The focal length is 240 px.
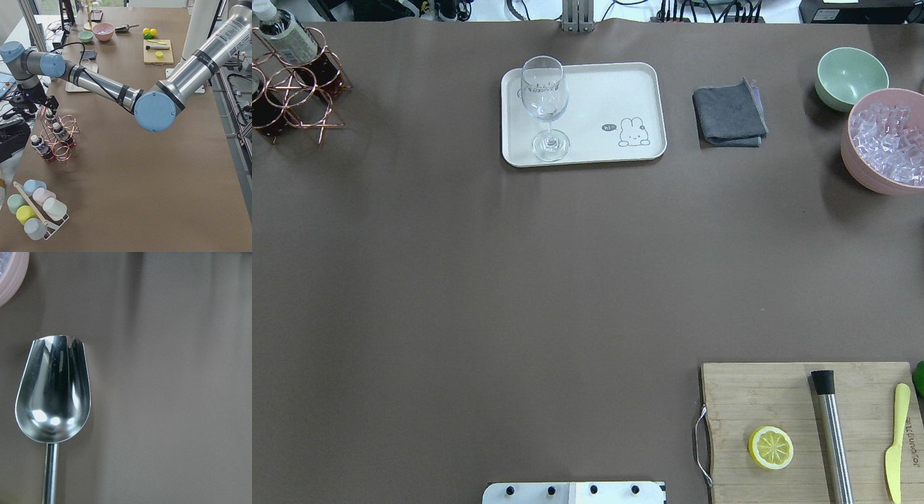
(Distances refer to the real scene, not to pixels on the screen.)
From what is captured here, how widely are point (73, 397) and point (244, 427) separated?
0.838 ft

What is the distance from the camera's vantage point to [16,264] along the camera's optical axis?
27.9 centimetres

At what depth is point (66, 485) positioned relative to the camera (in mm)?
368

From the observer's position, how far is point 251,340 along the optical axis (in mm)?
349

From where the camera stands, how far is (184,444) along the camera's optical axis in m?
0.359

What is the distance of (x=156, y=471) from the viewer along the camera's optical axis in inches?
14.26

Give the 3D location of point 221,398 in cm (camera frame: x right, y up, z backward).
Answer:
(14.2, -3.0, -35.4)

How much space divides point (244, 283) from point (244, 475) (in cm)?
28.8

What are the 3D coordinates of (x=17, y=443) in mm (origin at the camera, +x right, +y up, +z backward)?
(-160, -96, -369)

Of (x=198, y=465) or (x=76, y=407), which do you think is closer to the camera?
(x=76, y=407)

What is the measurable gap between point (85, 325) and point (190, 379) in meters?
0.174

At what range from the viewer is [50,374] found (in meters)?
0.339

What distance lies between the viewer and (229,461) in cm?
35.7

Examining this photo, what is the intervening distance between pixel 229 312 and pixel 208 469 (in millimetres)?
236

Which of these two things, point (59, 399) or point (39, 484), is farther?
point (39, 484)

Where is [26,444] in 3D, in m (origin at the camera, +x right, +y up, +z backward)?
(-0.146, -0.099, -0.368)

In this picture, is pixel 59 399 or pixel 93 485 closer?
pixel 59 399

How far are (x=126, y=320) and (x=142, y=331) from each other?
29 mm

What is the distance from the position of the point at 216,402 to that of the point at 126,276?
22.8cm

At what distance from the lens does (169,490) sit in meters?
0.362

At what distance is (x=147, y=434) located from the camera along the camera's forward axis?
1.183ft
